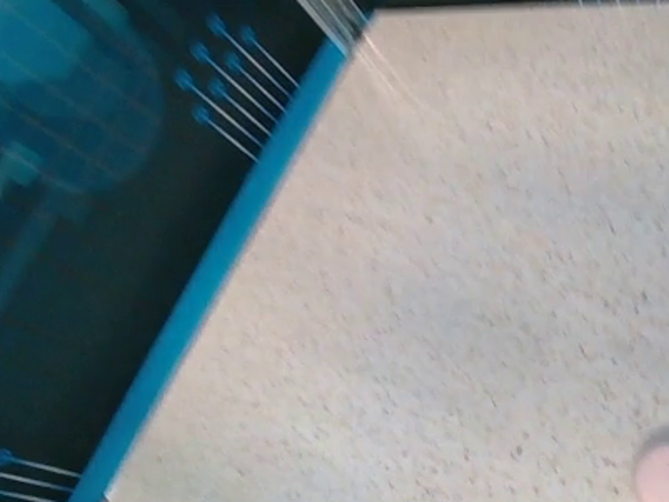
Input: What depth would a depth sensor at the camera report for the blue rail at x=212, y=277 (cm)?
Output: about 77.4 cm
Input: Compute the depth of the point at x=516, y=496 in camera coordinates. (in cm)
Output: about 44.1 cm
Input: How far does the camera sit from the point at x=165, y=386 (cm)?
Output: about 72.8 cm
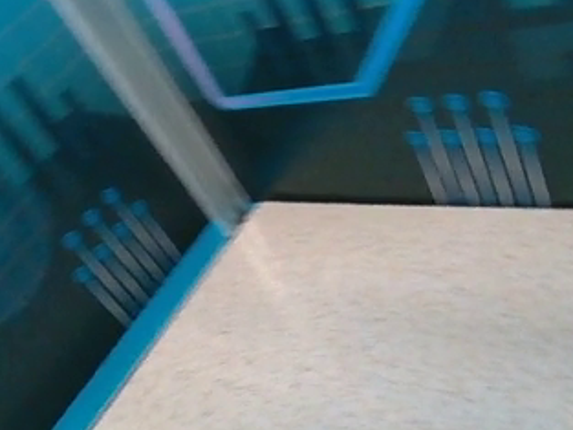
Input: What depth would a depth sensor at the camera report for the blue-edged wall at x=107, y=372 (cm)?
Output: about 83.6 cm
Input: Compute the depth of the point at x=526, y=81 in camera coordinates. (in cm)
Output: about 61.8 cm
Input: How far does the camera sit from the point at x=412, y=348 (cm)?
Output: about 63.9 cm
